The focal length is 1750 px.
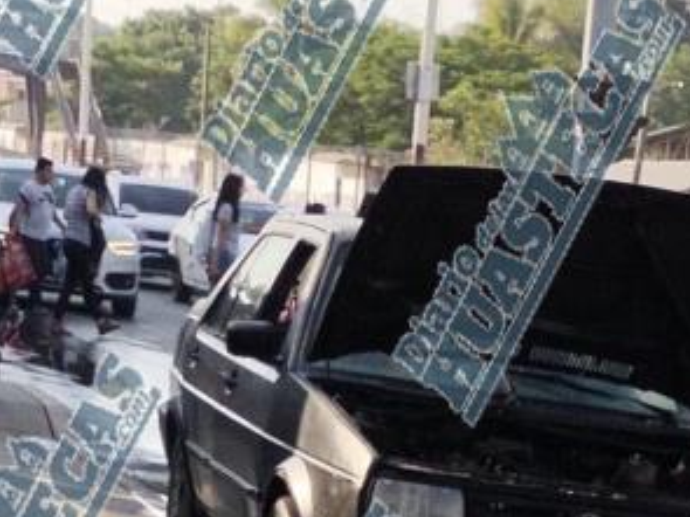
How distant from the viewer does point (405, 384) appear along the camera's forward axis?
270 inches

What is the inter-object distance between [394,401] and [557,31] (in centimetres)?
6792

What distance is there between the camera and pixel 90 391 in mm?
14652

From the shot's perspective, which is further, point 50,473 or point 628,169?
point 628,169

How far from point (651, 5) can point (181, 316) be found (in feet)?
36.0

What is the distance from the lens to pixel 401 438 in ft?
21.7

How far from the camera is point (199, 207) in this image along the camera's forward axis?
25.0m

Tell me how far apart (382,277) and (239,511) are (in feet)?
3.87

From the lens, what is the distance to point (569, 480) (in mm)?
6313

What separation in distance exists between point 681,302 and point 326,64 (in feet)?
127

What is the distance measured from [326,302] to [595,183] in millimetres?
1156

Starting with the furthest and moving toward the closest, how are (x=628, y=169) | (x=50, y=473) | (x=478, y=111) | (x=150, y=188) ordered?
(x=478, y=111)
(x=628, y=169)
(x=150, y=188)
(x=50, y=473)

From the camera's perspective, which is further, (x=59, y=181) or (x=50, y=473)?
(x=59, y=181)

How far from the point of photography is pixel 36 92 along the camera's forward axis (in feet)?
158

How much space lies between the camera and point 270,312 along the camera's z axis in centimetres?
753

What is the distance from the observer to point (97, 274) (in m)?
19.7

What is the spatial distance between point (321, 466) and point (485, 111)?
5545cm

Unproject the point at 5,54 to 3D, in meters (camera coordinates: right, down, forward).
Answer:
(-10.64, -6.39, 56.00)

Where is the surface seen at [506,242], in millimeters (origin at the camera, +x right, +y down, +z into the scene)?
(628, -64, 6779)

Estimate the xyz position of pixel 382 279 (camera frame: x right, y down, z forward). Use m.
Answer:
(0.15, 0.08, 6.86)

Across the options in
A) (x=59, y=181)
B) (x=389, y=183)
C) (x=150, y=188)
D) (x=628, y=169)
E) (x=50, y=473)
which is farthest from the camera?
(x=628, y=169)

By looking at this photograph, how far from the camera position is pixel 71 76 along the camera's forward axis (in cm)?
7613
